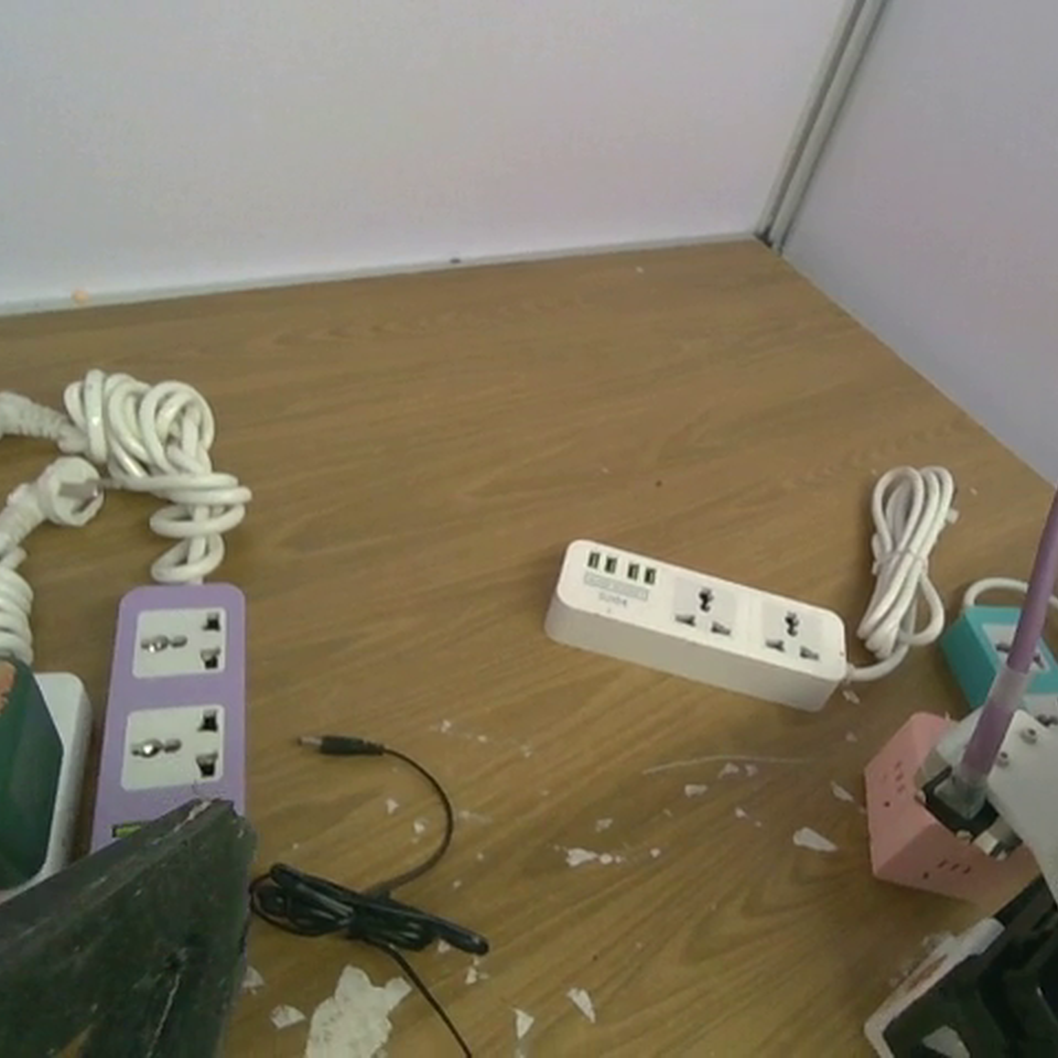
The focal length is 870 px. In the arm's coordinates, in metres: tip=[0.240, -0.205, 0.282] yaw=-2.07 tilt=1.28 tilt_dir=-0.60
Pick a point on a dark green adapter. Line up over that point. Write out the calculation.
Dark green adapter: pixel (3, 739)
Going straight down, the gripper lands: below the picture
Gap right in the picture ≈ -0.149 m
Gap up in the picture ≈ 0.101 m
Picture right, in the arm's axes = (cos(yaw), sin(yaw)) = (cos(-2.07), sin(-2.07)) = (-0.479, -0.878)
Picture up, in the arm's axes = (-sin(yaw), cos(yaw)) = (0.878, -0.479)
Move = gap right × picture right + gap up × picture up = -0.149 × (-0.479, -0.878) + 0.101 × (0.878, -0.479) = (0.160, 0.082) m
New position = tip + move = (0.240, -0.205) + (0.160, 0.082) = (0.400, -0.123) m
Distance to move = √(0.160² + 0.082²) = 0.180 m
Lined up before the move (within 0.02 m)? 0.180 ≥ 0.02, so no
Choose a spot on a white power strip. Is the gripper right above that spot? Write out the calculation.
White power strip: pixel (631, 607)
Going straight down, the gripper lands: below the picture
Gap right in the picture ≈ 0.062 m
Gap up in the picture ≈ 0.255 m
Picture right, in the arm's axes = (cos(yaw), sin(yaw)) = (cos(-2.07), sin(-2.07)) = (-0.479, -0.878)
Picture up, in the arm's axes = (-sin(yaw), cos(yaw)) = (0.878, -0.479)
Move = gap right × picture right + gap up × picture up = 0.062 × (-0.479, -0.878) + 0.255 × (0.878, -0.479) = (0.194, -0.177) m
New position = tip + move = (0.240, -0.205) + (0.194, -0.177) = (0.434, -0.382) m
Distance to move = √(0.194² + (-0.177)²) = 0.263 m
Lined up (within 0.02 m)? 0.263 ≥ 0.02, so no
